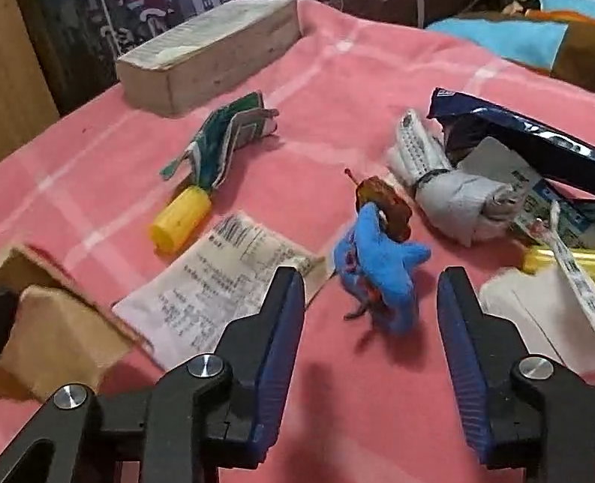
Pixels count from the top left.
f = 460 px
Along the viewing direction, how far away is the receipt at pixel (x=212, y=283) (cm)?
16.5 cm
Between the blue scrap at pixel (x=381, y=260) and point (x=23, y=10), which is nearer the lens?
The blue scrap at pixel (x=381, y=260)
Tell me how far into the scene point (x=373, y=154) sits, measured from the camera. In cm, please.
20.4 cm
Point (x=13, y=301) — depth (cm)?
12.0 cm
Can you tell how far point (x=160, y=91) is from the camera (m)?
0.283 m
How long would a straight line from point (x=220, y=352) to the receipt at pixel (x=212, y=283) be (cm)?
7.3 cm
